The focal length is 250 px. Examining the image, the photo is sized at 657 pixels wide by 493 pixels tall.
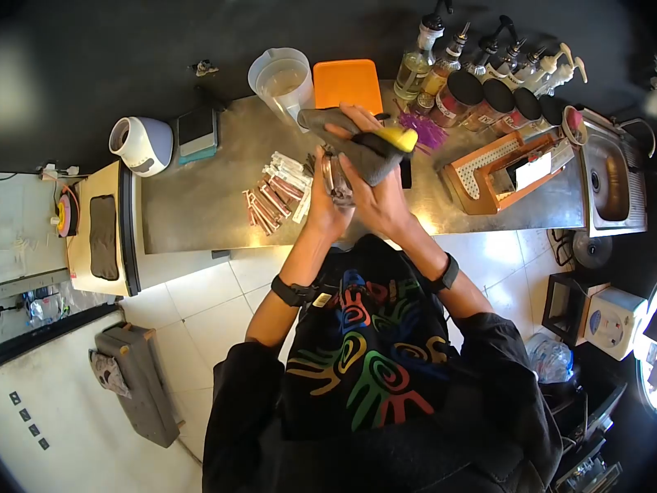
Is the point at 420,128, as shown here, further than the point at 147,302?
No

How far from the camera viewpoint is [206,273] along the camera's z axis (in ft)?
4.917

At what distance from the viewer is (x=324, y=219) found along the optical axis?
1.072ft

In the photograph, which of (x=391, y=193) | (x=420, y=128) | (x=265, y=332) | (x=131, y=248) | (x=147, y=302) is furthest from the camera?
(x=147, y=302)

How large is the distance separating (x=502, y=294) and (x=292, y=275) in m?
1.619

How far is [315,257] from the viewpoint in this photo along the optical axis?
1.166ft

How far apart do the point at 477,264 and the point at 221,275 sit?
5.337ft

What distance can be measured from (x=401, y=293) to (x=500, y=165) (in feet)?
1.211

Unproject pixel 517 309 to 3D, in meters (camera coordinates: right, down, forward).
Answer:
(1.334, 0.443, 1.369)

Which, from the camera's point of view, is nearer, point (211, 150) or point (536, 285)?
point (211, 150)

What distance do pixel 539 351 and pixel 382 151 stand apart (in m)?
1.984

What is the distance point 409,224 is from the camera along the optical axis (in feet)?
1.011

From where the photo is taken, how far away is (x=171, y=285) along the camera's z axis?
1.496 metres

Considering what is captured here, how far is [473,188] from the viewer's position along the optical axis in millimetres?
593

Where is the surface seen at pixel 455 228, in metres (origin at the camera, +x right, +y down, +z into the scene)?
(0.346, -0.048, 0.628)

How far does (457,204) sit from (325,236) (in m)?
0.484

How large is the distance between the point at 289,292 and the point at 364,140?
22.6 centimetres

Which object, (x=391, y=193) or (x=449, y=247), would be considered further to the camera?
(x=449, y=247)

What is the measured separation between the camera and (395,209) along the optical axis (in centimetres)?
28.9

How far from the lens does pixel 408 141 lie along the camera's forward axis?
0.681 feet

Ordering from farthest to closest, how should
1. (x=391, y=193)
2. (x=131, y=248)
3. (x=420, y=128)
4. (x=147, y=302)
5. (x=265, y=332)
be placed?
(x=147, y=302), (x=131, y=248), (x=420, y=128), (x=265, y=332), (x=391, y=193)

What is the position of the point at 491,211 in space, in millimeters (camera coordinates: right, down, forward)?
(364, -78, 475)

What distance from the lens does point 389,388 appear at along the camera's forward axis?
21.2 cm
